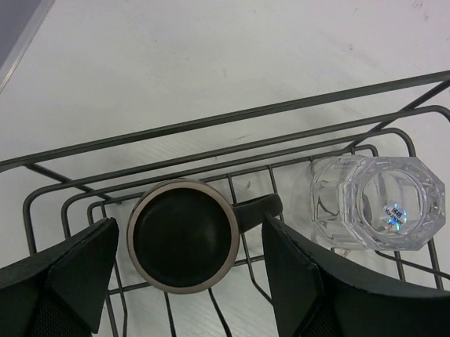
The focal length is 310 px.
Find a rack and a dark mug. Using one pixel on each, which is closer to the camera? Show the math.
Rack: at (285, 158), depth ≈ 23.5 cm
Dark mug: at (185, 229), depth ≈ 13.6 cm
Compare the depths: 13.6 < 23.5
Closer: dark mug
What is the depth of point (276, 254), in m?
0.121
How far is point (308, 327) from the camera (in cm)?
8.5
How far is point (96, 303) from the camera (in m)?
0.122
